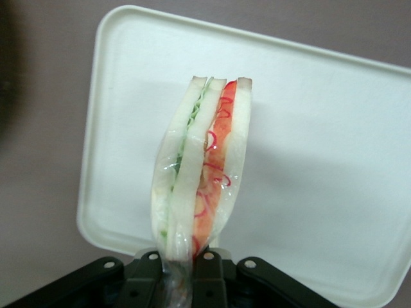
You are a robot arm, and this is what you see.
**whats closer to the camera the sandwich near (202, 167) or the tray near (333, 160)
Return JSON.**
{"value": "sandwich"}

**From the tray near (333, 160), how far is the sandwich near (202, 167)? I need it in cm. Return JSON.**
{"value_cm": 17.7}

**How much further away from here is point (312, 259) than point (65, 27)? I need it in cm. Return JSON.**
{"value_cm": 4.1}

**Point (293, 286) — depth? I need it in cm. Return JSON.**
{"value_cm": 9.5}

